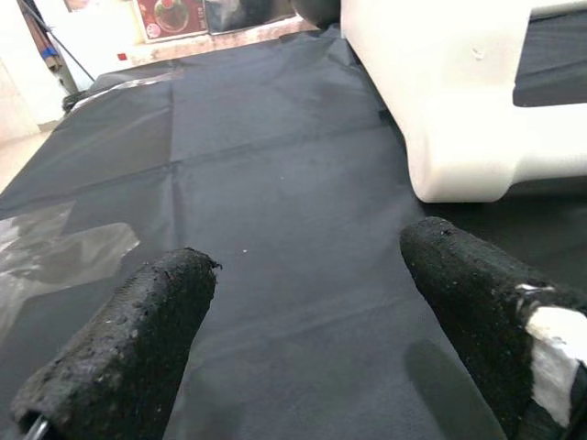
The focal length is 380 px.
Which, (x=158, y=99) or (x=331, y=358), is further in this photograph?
(x=158, y=99)

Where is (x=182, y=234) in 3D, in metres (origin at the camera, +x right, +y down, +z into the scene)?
(-0.069, 0.009, 0.224)

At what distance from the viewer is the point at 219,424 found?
125 millimetres

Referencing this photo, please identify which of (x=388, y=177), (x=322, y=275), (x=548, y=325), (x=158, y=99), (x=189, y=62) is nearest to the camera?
(x=548, y=325)

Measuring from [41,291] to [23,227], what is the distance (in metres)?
0.088

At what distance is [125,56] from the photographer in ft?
3.405

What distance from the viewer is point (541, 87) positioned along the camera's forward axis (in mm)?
346

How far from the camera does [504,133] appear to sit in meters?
0.166

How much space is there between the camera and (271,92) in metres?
0.447

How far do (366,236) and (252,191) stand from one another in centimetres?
9.3

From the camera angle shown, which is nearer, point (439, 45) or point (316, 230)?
point (439, 45)

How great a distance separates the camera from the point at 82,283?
0.640 ft

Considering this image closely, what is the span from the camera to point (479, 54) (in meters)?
0.160

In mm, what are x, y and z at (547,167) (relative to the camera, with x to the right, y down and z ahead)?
(119, -25, 178)

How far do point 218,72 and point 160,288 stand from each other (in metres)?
0.556

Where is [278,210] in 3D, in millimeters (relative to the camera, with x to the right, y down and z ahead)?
(-12, -6, 230)

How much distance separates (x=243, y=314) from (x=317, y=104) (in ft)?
0.895

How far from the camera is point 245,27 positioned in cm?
108.4

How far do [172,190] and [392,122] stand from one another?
0.188m

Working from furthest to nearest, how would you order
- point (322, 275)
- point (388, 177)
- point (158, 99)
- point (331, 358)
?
point (158, 99), point (388, 177), point (322, 275), point (331, 358)

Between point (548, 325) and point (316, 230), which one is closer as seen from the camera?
point (548, 325)

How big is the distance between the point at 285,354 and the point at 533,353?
10.0cm

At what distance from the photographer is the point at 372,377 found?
0.435ft
